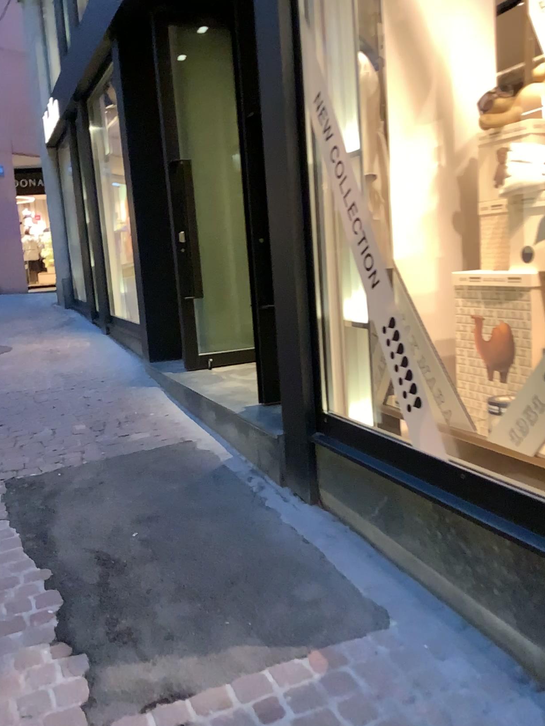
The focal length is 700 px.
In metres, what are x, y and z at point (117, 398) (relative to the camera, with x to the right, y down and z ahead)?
(-1.10, 0.25, 4.95)

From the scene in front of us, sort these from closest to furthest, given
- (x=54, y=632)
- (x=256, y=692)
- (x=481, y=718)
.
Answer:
1. (x=481, y=718)
2. (x=256, y=692)
3. (x=54, y=632)

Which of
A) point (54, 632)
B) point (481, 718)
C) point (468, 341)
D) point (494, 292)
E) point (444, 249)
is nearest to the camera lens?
point (481, 718)

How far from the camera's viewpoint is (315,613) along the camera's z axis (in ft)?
7.32

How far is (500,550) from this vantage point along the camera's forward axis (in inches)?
77.0

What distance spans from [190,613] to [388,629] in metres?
0.64

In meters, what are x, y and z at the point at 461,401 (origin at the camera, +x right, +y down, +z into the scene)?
(0.80, 0.16, 2.96)

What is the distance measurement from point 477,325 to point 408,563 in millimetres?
1056

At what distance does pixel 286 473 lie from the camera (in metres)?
3.20

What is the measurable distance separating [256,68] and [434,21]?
82cm

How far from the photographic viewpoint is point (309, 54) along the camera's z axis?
273cm

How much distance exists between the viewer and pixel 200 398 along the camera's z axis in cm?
438

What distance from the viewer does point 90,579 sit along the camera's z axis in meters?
2.52

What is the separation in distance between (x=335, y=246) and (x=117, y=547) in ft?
4.85

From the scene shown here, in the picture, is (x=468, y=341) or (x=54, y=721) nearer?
(x=54, y=721)

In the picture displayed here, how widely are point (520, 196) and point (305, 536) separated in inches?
60.8

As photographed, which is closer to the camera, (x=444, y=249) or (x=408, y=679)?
(x=408, y=679)

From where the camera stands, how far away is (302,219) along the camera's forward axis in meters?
2.87

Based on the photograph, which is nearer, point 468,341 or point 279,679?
point 279,679

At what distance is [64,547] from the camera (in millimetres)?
2801

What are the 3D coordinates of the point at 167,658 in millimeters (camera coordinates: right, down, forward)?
(-307, 863, 2053)

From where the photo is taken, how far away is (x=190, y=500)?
3194mm

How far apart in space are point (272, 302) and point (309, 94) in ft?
2.90
